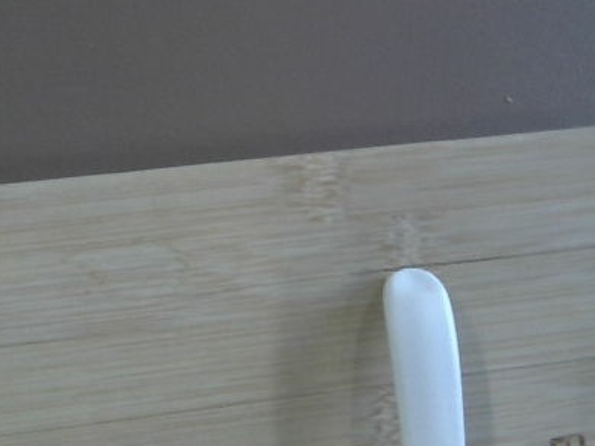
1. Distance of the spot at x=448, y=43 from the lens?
210 mm
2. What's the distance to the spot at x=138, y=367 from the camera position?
184 mm
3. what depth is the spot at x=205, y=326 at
186 mm
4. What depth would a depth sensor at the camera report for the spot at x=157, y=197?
186 mm
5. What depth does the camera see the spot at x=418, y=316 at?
179 mm
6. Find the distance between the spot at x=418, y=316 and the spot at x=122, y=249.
78 mm
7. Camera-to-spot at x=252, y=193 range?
188 mm
